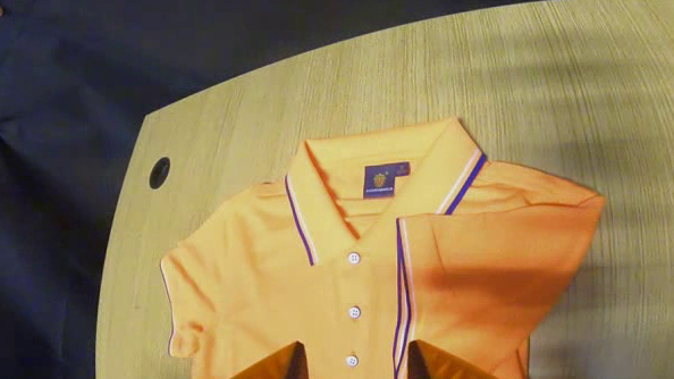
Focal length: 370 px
Report the depth value at the orange polo shirt near (296, 287).

27.8 cm

Please report the distance between the lens and point (209, 194).

39.9 cm

depth of point (639, 283)

15.6 cm

distance camera point (241, 90)

44.9 cm

Work out whether point (562, 234) or point (156, 258) is the more distant one.

point (156, 258)

Would you say point (554, 234) lies more than 26 cm from where the camera is? (yes/no)

no

